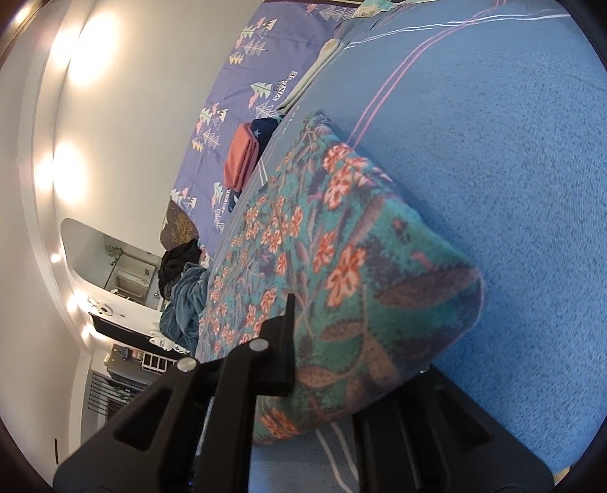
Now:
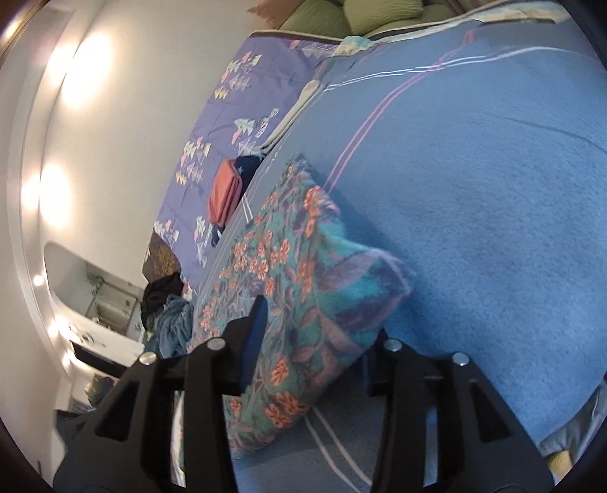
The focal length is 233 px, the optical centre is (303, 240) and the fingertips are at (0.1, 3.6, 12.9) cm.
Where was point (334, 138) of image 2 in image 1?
[357, 93]
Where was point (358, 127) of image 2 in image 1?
[384, 81]
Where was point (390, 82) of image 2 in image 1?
[418, 35]
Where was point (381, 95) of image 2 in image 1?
[410, 48]
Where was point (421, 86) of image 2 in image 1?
[455, 37]
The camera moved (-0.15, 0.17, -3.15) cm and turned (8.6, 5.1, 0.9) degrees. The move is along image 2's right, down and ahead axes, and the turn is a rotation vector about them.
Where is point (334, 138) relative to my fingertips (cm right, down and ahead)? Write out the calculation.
Same point in image 1: (357, 93)
Lens distortion: too large to triangulate
Depth by eye: about 22.9 cm
Right of the camera: about 3.3 cm
Down from the camera: about -10.9 cm
From the fingertips = (right, down, depth) - fingertips = (3.3, -10.9, 22.9) - (0.1, 3.6, 12.9) = (3.2, -14.5, 10.0) cm
Would the fingertips close on that exact spot? no
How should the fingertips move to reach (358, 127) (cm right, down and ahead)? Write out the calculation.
Same point in image 1: (384, 81)
Lens distortion: too large to triangulate
Depth by eye: about 19.3 cm
Right of the camera: about 5.1 cm
Down from the camera: about -10.4 cm
From the fingertips = (right, down, depth) - fingertips = (5.1, -10.4, 19.3) - (0.1, 3.6, 12.9) = (5.0, -14.0, 6.4) cm
Would the fingertips close on that exact spot? no
